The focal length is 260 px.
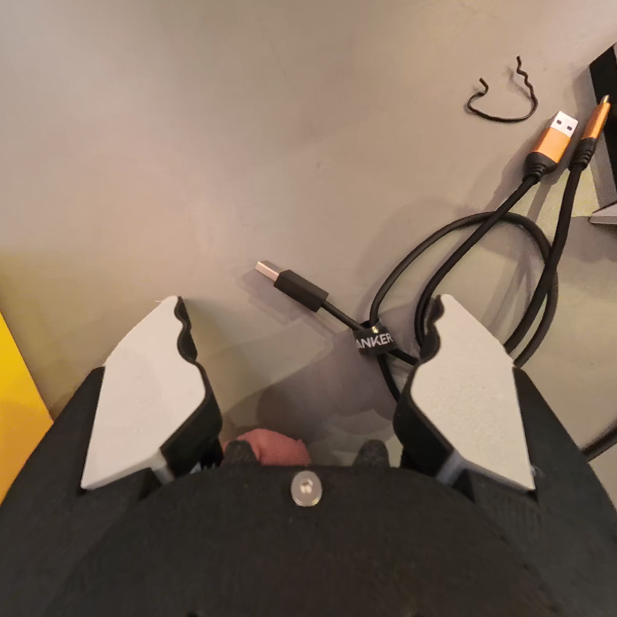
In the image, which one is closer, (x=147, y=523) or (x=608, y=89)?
(x=147, y=523)

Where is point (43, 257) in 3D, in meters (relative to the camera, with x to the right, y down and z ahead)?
(-0.141, -0.027, 0.137)

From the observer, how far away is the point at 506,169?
5.41 inches

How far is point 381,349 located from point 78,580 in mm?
110

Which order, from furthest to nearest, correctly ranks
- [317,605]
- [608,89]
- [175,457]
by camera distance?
[608,89], [175,457], [317,605]

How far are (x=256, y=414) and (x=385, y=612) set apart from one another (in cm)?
10.6

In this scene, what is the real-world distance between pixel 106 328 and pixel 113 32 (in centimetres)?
16.0

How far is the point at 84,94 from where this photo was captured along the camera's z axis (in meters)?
0.139

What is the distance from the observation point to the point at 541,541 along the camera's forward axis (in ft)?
0.149

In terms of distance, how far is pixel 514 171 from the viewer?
137 mm

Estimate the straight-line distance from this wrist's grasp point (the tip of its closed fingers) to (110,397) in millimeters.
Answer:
97

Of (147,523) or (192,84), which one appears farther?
(192,84)

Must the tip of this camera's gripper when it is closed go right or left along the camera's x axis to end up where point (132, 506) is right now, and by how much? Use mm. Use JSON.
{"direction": "left", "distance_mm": 34}

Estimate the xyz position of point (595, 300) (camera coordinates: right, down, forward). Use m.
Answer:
(0.150, -0.004, 0.135)

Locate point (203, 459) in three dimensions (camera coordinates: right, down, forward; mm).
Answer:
(-52, 74, 127)

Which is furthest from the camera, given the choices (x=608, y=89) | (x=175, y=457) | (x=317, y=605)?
(x=608, y=89)

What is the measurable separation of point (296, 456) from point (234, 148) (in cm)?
16.3

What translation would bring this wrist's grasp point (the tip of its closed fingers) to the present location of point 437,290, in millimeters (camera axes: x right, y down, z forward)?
(68, 1, -7)

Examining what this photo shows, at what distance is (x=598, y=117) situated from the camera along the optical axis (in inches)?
5.05

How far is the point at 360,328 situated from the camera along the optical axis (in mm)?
126

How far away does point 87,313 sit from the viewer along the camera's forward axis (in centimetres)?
13.7

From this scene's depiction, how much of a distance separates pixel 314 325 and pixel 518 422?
89 mm

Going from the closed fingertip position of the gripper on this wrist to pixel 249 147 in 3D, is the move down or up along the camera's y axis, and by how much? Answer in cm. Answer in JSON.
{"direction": "up", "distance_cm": 7.6}

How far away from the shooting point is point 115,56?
0.140m

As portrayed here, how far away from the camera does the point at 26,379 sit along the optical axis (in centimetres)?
13.0

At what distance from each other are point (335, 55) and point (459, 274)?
0.135m
